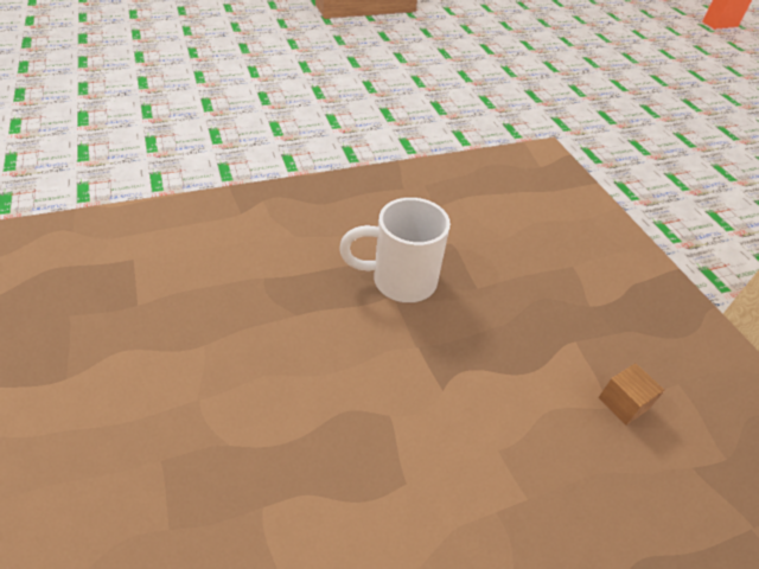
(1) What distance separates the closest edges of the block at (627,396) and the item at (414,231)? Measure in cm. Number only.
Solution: 18.6
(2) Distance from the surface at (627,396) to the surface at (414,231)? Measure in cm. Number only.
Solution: 25.4
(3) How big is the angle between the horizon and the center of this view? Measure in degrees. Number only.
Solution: 47
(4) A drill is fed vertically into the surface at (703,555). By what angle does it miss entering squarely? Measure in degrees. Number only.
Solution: 0
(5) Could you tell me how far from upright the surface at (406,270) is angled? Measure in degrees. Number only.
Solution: 0
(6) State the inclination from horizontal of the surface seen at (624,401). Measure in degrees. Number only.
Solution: 89
